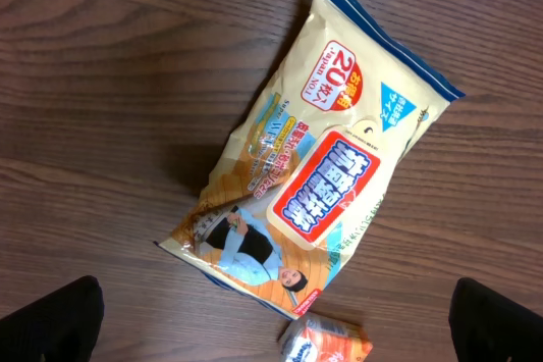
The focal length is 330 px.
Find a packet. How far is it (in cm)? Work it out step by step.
Location: (355, 97)
Opposite edges: (228, 288), (392, 39)
Apparent size = √((392 - 228)² + (288 - 39)²) = 298 px
True size ≈ 19.9 cm
Depth = focal length × true size / apparent size = 330 × 19.9 / 298 = 22.0 cm
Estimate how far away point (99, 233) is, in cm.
26.6
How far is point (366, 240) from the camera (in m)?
0.294
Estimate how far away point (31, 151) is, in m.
0.238
